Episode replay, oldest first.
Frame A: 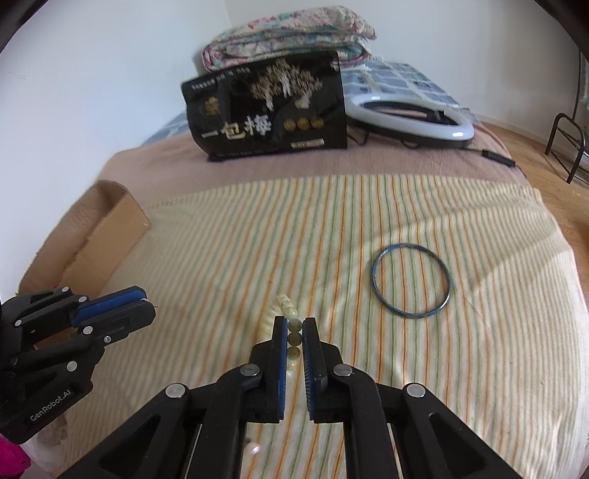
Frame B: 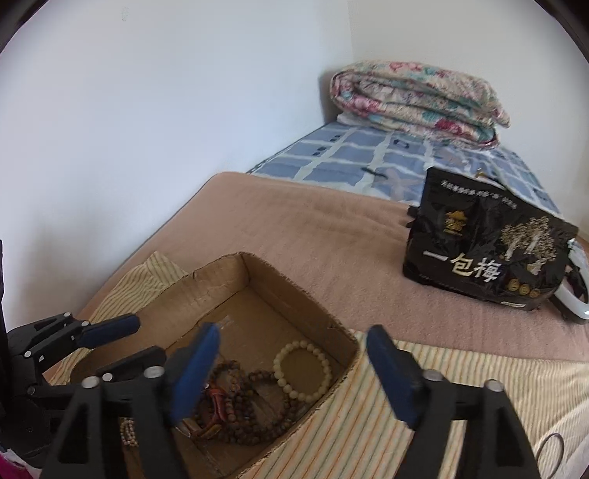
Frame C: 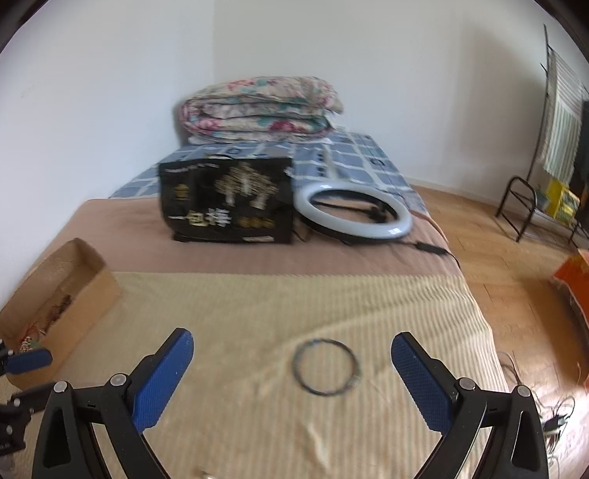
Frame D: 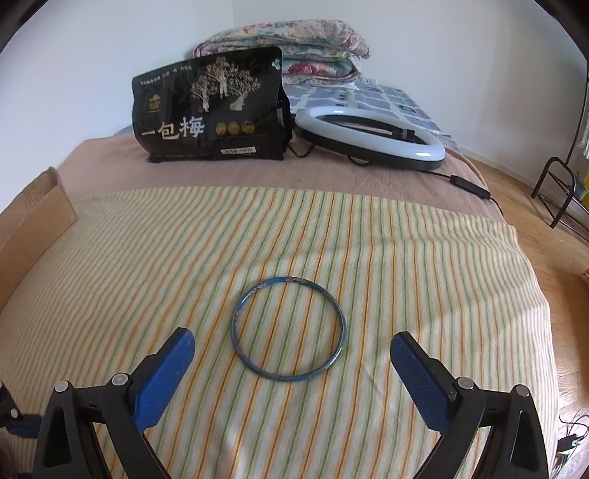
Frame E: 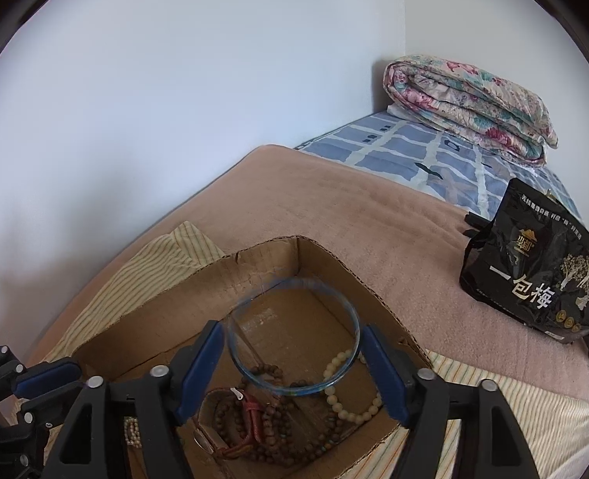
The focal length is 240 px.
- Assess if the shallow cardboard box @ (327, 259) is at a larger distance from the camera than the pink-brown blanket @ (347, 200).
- No
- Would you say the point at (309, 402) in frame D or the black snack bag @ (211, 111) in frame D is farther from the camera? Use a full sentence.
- When the point at (309, 402) in frame D and the black snack bag @ (211, 111) in frame D are compared by camera distance, the farther is the black snack bag @ (211, 111) in frame D.
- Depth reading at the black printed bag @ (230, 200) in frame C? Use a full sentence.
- From the look of it, the black printed bag @ (230, 200) in frame C is 37.7 centimetres from the camera.
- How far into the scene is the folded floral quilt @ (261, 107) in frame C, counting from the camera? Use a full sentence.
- The camera is separated from the folded floral quilt @ (261, 107) in frame C by 96.4 centimetres.
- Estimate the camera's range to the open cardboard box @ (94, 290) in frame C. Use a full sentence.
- In camera coordinates, the open cardboard box @ (94, 290) in frame C has a depth of 24.1 centimetres.
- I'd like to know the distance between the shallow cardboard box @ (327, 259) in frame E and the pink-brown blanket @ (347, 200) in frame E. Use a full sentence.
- A string stretched from the shallow cardboard box @ (327, 259) in frame E to the pink-brown blanket @ (347, 200) in frame E would measure 18.9 centimetres.
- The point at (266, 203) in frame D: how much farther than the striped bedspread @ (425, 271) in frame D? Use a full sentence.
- The depth of the point at (266, 203) in frame D minus the depth of the striped bedspread @ (425, 271) in frame D comes out to 5.8 centimetres.
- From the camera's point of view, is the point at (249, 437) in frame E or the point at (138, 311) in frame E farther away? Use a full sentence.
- Between the point at (249, 437) in frame E and the point at (138, 311) in frame E, the one that lies farther from the camera is the point at (138, 311) in frame E.
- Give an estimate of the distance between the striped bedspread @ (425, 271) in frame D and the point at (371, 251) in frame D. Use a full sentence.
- A string stretched from the striped bedspread @ (425, 271) in frame D to the point at (371, 251) in frame D would measure 4.6 centimetres.
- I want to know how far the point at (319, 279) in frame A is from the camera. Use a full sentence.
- The photo places the point at (319, 279) in frame A at a depth of 19.3 centimetres.
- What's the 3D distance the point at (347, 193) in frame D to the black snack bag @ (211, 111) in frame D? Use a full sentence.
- distance from the point at (347, 193) in frame D to the black snack bag @ (211, 111) in frame D is roughly 20.3 centimetres
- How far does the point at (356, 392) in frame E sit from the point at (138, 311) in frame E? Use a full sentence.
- The real-world distance between the point at (138, 311) in frame E and the point at (356, 392) in frame E is approximately 19.3 centimetres.
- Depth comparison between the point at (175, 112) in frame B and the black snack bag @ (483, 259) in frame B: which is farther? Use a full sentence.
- Of the point at (175, 112) in frame B and the black snack bag @ (483, 259) in frame B, the one sitting further away is the point at (175, 112) in frame B.
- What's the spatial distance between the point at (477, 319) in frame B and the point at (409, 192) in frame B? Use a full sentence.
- The point at (477, 319) in frame B and the point at (409, 192) in frame B sit about 32.0 centimetres from each other.
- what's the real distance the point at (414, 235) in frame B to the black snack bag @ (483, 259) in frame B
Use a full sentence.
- The Euclidean distance from the point at (414, 235) in frame B to the black snack bag @ (483, 259) in frame B measures 9.6 centimetres.
